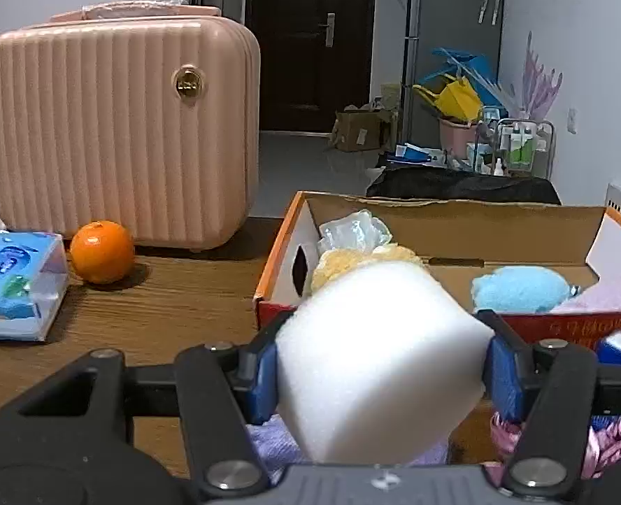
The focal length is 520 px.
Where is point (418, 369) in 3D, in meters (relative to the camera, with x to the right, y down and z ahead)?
(0.023, 0.026, 0.110)

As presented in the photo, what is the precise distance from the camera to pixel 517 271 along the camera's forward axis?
16.89 inches

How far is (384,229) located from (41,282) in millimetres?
309

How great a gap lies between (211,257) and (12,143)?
25.5cm

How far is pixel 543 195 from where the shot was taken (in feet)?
3.889

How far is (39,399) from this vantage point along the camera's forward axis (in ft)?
0.274

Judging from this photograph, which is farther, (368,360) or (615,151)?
(615,151)

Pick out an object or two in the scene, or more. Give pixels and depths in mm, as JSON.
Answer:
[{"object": "pink case", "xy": [121, 132], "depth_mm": 483}, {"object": "white foam block", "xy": [380, 356], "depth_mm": 110}, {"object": "blue puff", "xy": [521, 289], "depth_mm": 403}, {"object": "cardboard box", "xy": [447, 216], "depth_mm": 511}]

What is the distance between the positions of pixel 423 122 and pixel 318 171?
962mm

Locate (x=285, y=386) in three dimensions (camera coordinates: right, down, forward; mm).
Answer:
(-6, 32, 121)

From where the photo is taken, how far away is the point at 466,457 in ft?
0.929

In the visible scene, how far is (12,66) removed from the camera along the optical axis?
0.461m

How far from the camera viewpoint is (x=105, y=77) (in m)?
0.462

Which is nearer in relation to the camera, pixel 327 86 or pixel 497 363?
pixel 497 363

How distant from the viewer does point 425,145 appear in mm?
3027

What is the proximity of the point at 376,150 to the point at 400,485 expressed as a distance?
421.6 centimetres

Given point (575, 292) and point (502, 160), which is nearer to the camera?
point (575, 292)

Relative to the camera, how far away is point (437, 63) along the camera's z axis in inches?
108.46
